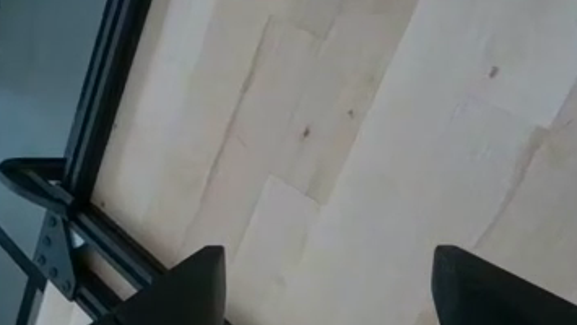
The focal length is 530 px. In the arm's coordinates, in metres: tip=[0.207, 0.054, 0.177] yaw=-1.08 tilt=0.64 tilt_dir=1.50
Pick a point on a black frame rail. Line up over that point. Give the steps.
Black frame rail: at (51, 182)
Spot straight below the gripper: (503, 210)
Gap right in the picture ≈ -0.367 m
Gap up in the picture ≈ 0.010 m
Picture right, in the arm's axes = (cos(yaw), sin(yaw)) = (cos(-1.08), sin(-1.08)) = (0.471, -0.882)
Picture up, in the arm's axes = (-sin(yaw), cos(yaw)) = (0.882, 0.471)
Move = gap right * picture right + gap up * picture up = -0.367 * (0.471, -0.882) + 0.010 * (0.882, 0.471) = (-0.164, 0.328) m
Goal = tip + move = (0.207, 0.054) + (-0.164, 0.328) = (0.043, 0.382) m
Length of the move = sqrt((-0.164)^2 + 0.328^2) = 0.367 m
Lined up before moving (within 0.02 m)? 0.367 >= 0.02, so no
